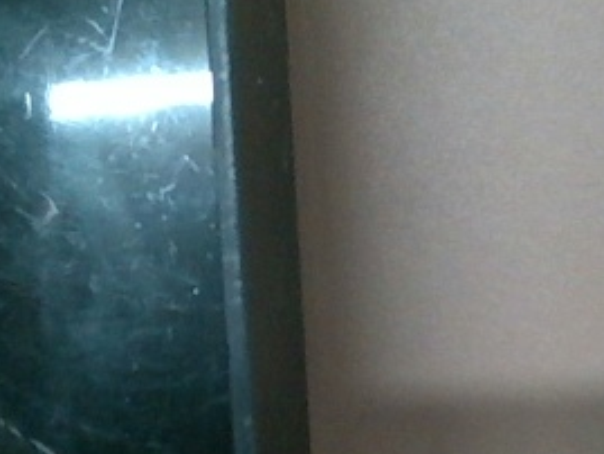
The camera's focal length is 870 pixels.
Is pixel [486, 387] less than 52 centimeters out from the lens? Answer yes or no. Yes.
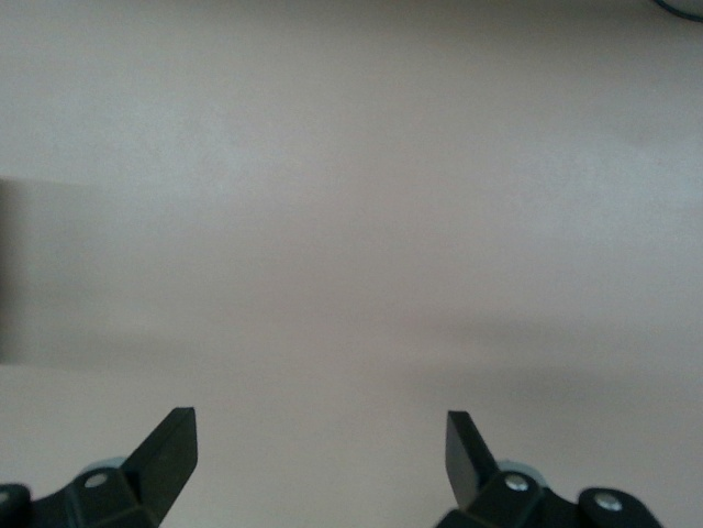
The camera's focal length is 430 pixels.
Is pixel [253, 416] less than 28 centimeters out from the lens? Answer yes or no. No.
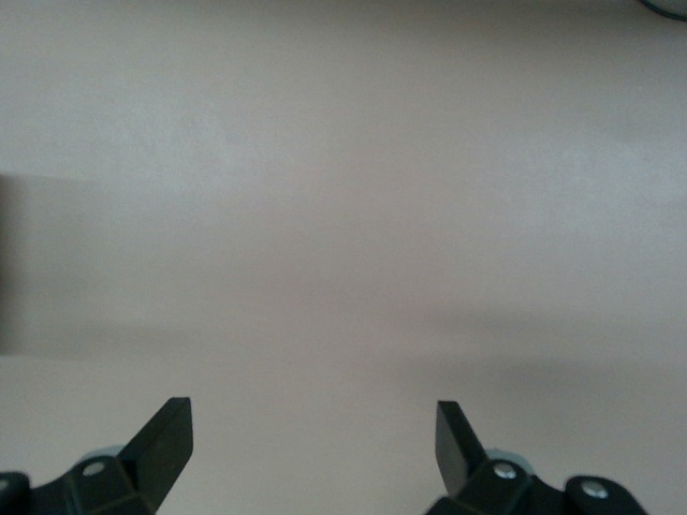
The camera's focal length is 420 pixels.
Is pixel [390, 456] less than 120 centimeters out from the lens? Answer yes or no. Yes.
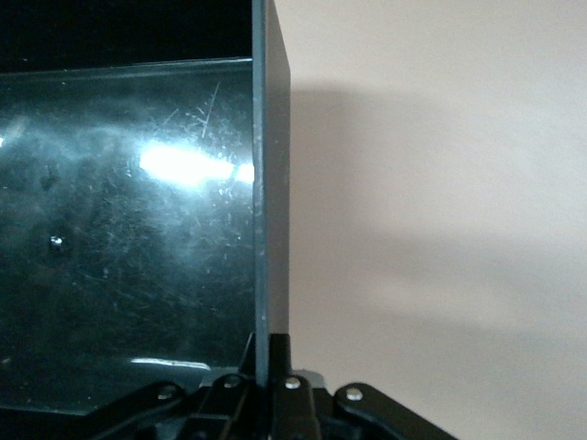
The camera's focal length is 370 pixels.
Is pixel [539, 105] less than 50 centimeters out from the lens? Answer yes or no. Yes.
